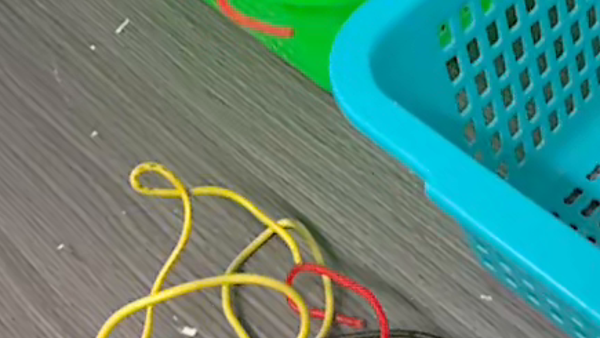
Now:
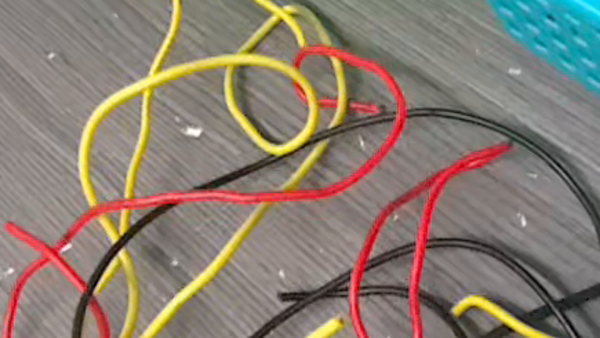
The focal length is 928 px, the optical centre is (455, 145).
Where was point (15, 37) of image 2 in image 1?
[28, 227]
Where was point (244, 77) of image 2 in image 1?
[243, 289]
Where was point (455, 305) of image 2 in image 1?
out of view
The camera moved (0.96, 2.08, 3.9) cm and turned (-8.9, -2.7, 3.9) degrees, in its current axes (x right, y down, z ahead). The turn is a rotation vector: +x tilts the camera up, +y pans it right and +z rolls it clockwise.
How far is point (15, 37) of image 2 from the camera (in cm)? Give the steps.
Match in image 1: (28, 227)
Lens distortion: small, but non-square pixels can throw off triangulation
Estimated depth ≈ 35.4 cm
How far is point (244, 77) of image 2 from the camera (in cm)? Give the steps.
Match in image 1: (243, 289)
Lens distortion: small, but non-square pixels can throw off triangulation
Estimated depth ≈ 32.8 cm
